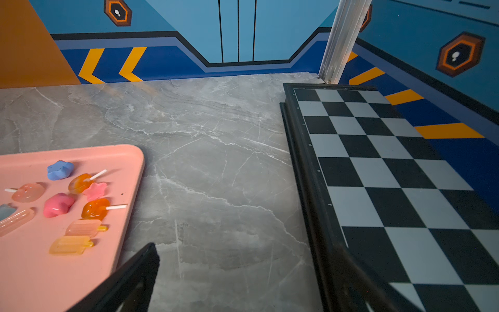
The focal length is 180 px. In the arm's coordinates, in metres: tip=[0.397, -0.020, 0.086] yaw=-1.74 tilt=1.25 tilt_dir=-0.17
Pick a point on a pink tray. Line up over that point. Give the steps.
Pink tray: at (45, 282)
Where the gripper would land: (243, 282)
Gap right in the picture ≈ -0.160 m
Gap up in the picture ≈ -0.002 m
Picture right, in the arm's axes = (cos(yaw), sin(yaw)) = (cos(-1.74), sin(-1.74)) = (-0.168, -0.986)
Picture up, in the arm's axes = (-sin(yaw), cos(yaw)) = (0.986, -0.168)
Move = gap right × picture right + gap up × picture up = -0.160 × (-0.168, -0.986) + (-0.002) × (0.986, -0.168) = (0.025, 0.158) m
Goal = tip + move = (0.397, -0.020) + (0.025, 0.158) = (0.422, 0.138) m
Distance to move = √(0.025² + 0.158²) = 0.160 m
Already lined up (within 0.02 m)? 0.160 ≥ 0.02, so no
